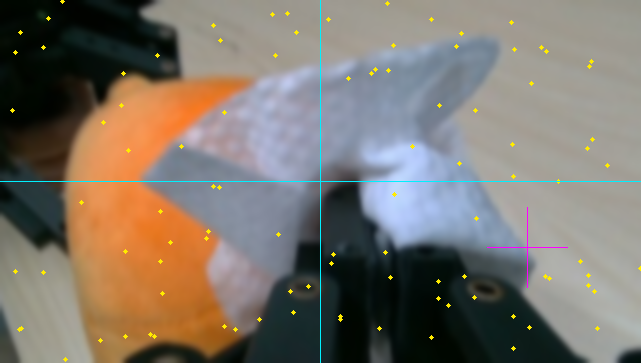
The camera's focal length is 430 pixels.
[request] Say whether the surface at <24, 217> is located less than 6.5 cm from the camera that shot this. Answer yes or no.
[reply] no
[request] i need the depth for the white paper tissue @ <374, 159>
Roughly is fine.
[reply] approximately 9 cm
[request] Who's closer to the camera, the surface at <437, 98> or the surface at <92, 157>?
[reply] the surface at <437, 98>
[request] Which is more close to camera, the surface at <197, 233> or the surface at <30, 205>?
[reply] the surface at <197, 233>
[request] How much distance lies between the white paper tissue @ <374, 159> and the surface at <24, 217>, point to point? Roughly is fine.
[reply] approximately 11 cm
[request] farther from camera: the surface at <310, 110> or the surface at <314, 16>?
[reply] the surface at <314, 16>
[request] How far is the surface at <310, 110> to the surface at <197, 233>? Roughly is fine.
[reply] approximately 4 cm
